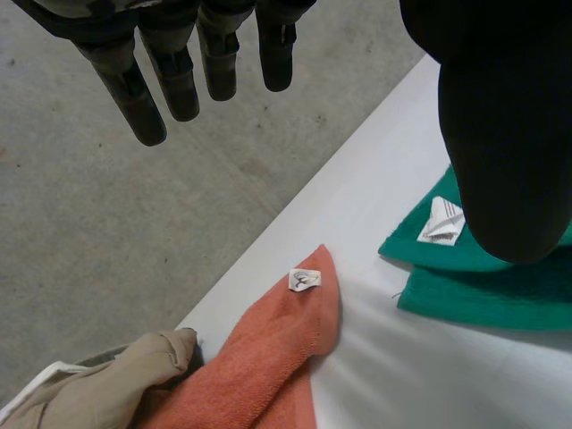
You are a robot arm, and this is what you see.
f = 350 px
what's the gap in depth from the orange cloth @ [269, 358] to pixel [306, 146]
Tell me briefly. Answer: How much farther pixel [306, 146] is than the orange cloth @ [269, 358] from the camera: 45 centimetres.
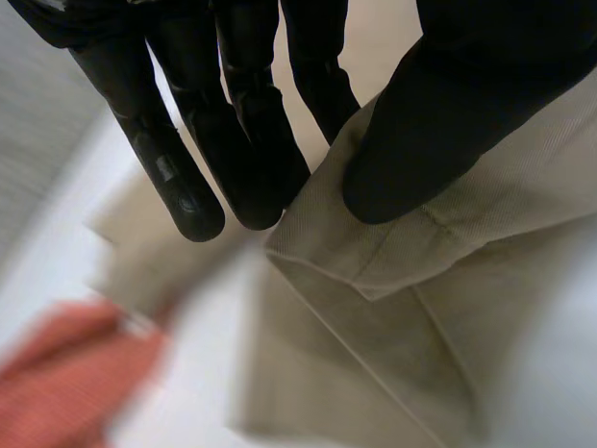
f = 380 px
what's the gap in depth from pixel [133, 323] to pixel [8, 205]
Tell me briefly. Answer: How much farther pixel [8, 205] is than pixel [133, 323] from the camera: 30 centimetres.
